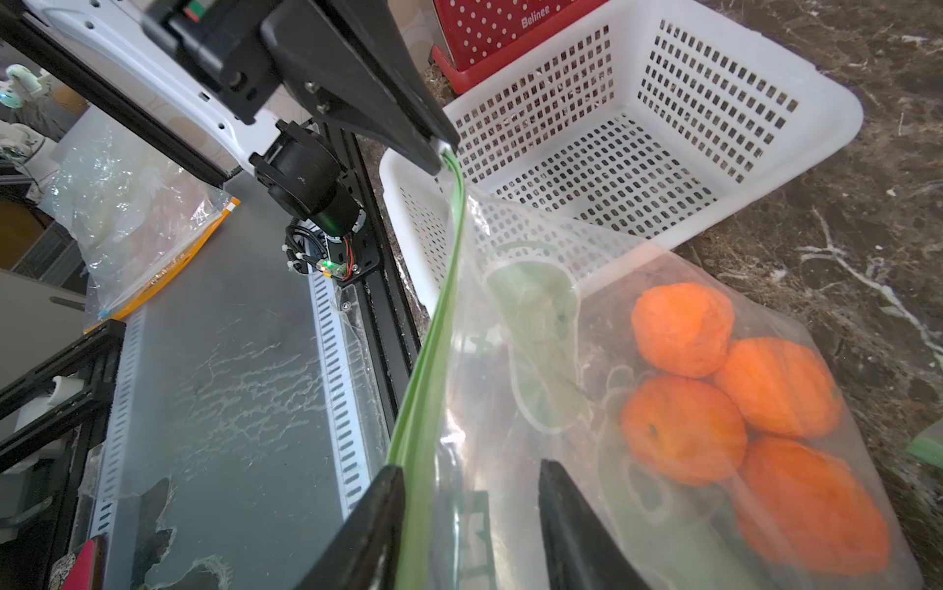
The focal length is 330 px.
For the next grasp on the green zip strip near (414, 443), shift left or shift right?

left

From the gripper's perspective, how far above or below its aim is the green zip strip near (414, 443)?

0.7 cm up

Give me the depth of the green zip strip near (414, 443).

9.8 cm

